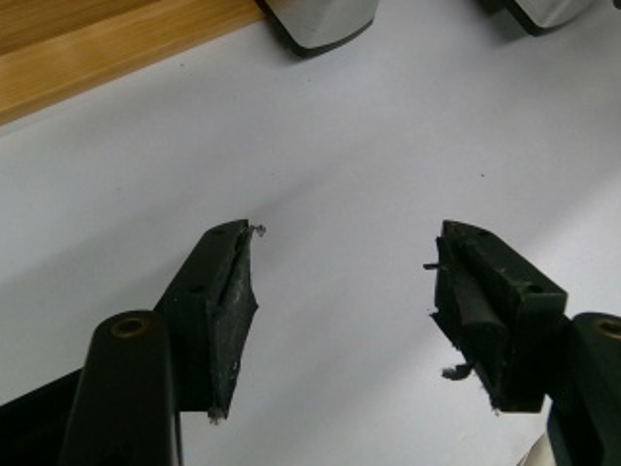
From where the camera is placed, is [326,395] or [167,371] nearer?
[167,371]

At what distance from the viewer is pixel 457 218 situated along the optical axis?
22.1cm

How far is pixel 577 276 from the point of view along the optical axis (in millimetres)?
239

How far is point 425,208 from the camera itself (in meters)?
0.22

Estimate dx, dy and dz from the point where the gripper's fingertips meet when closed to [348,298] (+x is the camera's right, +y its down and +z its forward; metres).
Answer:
(0.008, 0.022, 0.081)

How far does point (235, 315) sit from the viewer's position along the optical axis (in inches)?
3.47

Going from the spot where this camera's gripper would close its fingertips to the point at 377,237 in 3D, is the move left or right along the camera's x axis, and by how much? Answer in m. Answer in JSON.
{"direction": "right", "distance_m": 0.023}

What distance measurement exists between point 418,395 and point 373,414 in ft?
0.08

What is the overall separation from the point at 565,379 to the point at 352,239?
0.13m

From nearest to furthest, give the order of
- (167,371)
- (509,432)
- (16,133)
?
1. (167,371)
2. (16,133)
3. (509,432)

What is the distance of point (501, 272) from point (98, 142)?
0.16 meters

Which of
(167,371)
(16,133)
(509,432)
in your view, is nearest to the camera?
(167,371)

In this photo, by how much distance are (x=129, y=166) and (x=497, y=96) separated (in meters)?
0.21

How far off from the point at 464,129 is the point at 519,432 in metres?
0.16

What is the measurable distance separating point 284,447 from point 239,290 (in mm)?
113

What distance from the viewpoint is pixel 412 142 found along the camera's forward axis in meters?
0.22

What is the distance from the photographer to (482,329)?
76mm

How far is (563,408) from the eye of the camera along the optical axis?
70 mm

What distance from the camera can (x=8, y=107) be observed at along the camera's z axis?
0.16 metres

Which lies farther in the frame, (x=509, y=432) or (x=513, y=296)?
(x=509, y=432)

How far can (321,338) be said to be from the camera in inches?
7.35

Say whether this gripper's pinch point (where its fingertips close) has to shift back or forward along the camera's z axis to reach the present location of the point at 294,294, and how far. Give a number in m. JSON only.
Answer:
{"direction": "forward", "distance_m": 0.073}

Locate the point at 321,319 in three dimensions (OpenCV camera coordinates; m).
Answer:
(0.005, 0.039, 0.188)

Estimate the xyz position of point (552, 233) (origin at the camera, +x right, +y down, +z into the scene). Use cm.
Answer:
(13.8, 0.1, 23.9)

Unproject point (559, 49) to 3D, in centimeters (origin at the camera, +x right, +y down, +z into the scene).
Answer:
(16.3, -12.0, 27.3)

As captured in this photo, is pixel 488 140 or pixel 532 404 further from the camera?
pixel 488 140

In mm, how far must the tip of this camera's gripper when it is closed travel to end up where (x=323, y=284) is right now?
80
